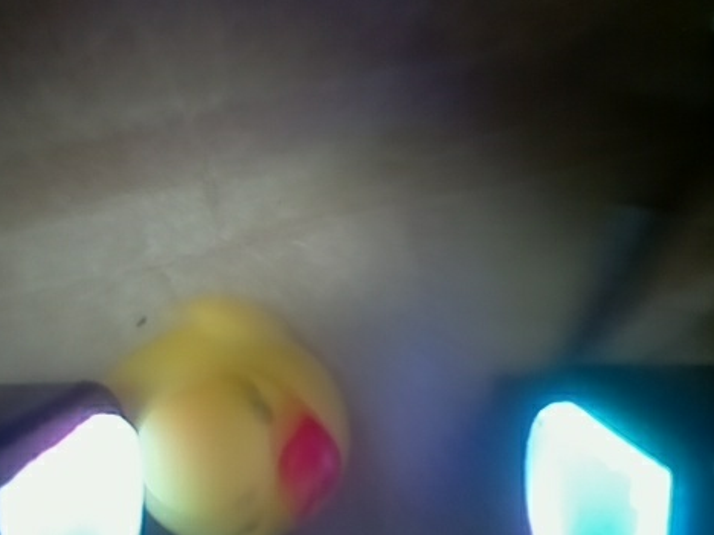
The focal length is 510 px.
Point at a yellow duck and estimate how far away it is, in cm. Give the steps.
Location: (237, 415)
Edges: (145, 348), (297, 525)
Span in the image = √((297 − 145)² + (525 − 348)²) = 233 px
Real span ≈ 3.6 cm
Distance from the camera = focal length × real span / span in the image = 510 × 3.6 / 233 = 7.9 cm
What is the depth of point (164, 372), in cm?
7.8
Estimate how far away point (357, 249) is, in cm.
8.3
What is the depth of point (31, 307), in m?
0.078
